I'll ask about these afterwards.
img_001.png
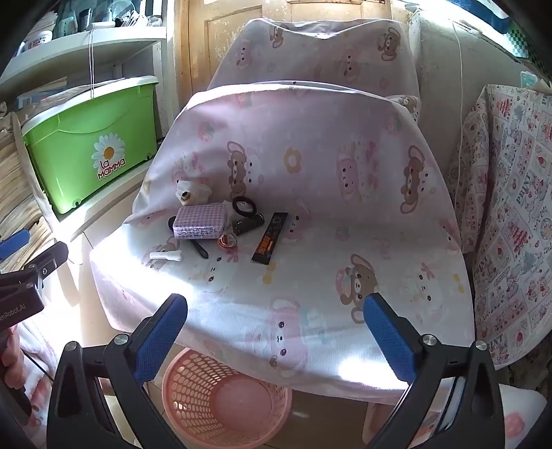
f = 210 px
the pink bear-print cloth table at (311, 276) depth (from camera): 9.6 in
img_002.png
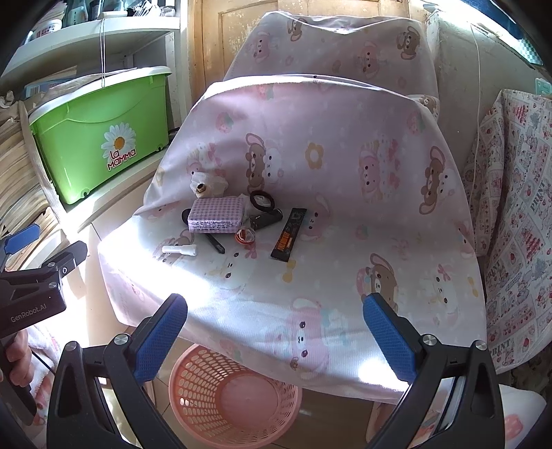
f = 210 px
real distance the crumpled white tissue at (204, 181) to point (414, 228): 13.0 in
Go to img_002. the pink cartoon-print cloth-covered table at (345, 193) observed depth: 11.2 in
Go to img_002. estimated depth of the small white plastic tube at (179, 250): 10.2 in
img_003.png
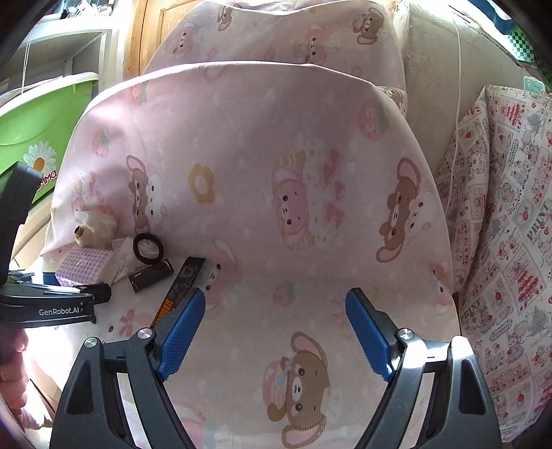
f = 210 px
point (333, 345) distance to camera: 6.3 in
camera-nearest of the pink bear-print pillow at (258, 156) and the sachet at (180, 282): The pink bear-print pillow
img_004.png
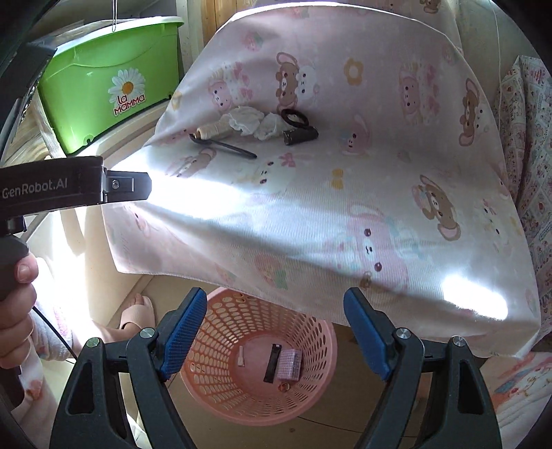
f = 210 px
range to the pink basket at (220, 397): 10.6 in
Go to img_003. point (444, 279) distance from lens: 7.8 in
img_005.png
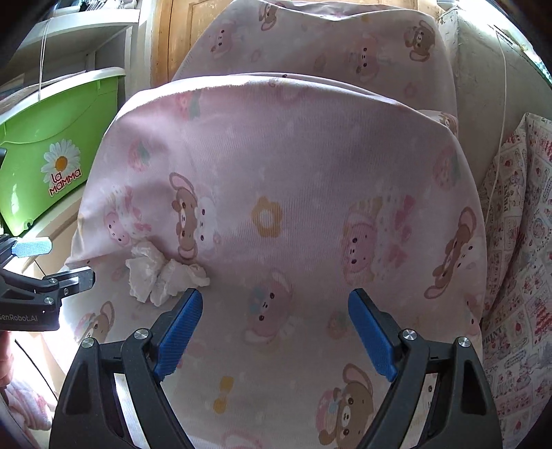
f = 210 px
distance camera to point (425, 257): 6.0 in
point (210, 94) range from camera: 4.8 in
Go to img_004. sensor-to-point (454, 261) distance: 4.7 in
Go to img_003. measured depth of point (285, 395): 4.9 in
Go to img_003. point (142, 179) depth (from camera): 7.5 in
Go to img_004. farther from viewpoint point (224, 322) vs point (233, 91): Point (224, 322)
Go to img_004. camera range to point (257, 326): 18.4 in
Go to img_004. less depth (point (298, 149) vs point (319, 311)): Point (319, 311)
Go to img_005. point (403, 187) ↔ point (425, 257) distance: 2.8 in
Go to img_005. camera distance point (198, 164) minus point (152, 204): -1.3 in
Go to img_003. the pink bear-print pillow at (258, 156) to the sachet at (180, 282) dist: 5.4 in
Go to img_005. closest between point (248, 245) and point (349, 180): Point (349, 180)
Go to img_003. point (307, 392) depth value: 5.0 in
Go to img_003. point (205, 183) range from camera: 6.7 in
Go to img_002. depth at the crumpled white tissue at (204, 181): 12.1 in
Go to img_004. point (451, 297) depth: 4.0 in
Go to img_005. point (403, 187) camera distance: 5.1 in
